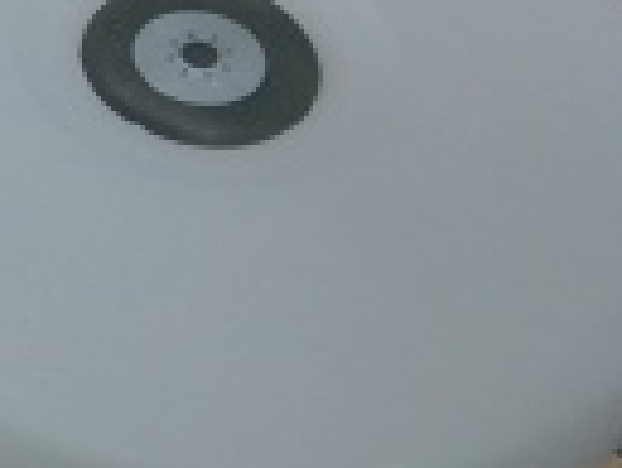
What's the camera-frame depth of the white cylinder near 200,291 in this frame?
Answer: 6.5 cm
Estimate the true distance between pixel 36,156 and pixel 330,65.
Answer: 2.3 cm
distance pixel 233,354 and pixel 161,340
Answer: 0.4 cm
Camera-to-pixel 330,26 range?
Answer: 7.9 cm
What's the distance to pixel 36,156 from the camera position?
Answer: 6.7 cm
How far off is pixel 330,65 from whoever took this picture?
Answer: 7.7 cm
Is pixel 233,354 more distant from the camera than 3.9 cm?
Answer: yes
